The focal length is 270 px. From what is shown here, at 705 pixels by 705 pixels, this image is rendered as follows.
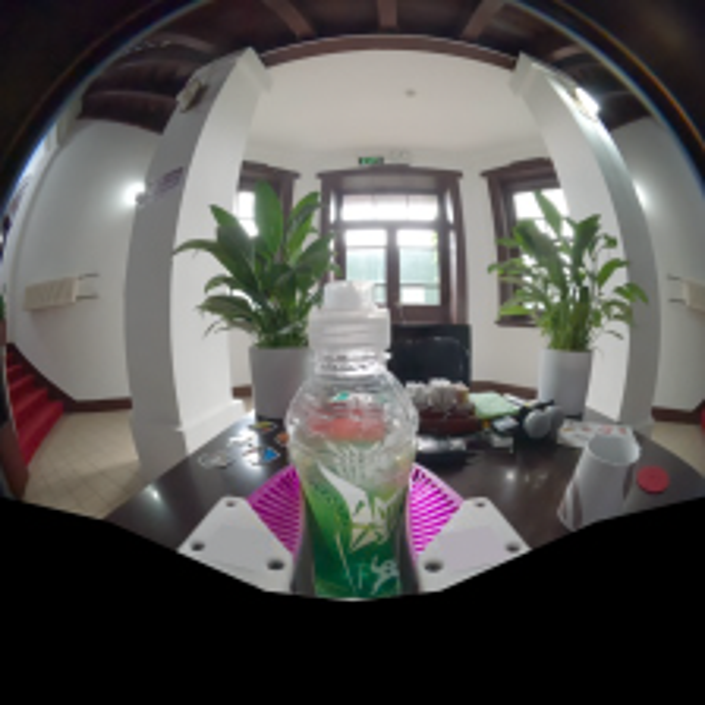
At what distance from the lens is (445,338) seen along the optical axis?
1011 millimetres

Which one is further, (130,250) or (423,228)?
(423,228)

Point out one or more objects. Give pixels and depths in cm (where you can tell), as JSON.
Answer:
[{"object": "clear ribbed plastic water bottle", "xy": [350, 442]}, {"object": "pale cup", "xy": [599, 473]}, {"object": "dark glossy tabletop", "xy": [206, 479], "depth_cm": 31.6}]

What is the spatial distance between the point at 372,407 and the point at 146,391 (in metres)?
1.47

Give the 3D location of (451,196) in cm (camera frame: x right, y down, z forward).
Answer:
(130.3, -206.5, 309.4)

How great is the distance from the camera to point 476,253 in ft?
10.32

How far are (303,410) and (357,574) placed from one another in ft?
0.35

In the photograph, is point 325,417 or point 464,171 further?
point 464,171

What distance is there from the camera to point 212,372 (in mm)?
1389

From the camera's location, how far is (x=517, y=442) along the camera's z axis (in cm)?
42.1

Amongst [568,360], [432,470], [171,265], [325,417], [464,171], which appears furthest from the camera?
[464,171]

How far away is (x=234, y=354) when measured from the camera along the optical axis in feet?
11.27

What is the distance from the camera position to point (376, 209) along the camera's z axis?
11.796ft

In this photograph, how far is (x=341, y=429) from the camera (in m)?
0.11

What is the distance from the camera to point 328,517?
0.386ft

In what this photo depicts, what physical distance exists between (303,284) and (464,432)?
1.399 ft

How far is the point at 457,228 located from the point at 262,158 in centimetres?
297.1

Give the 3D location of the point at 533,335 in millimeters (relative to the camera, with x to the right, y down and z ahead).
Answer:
(2148, -189, 2786)
